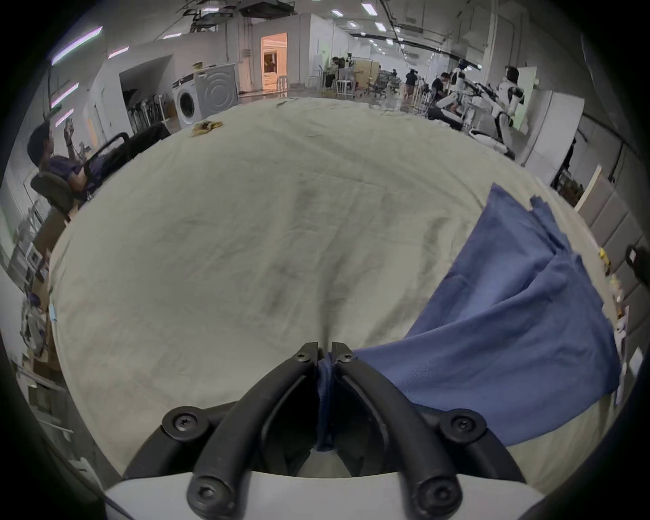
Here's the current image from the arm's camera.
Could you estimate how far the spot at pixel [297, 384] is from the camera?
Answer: 6.9 cm.
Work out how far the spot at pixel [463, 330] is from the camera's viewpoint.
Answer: 10.2 cm.
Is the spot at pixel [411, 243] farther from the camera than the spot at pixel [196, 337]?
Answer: Yep.
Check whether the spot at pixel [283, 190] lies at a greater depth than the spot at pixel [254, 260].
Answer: Yep.
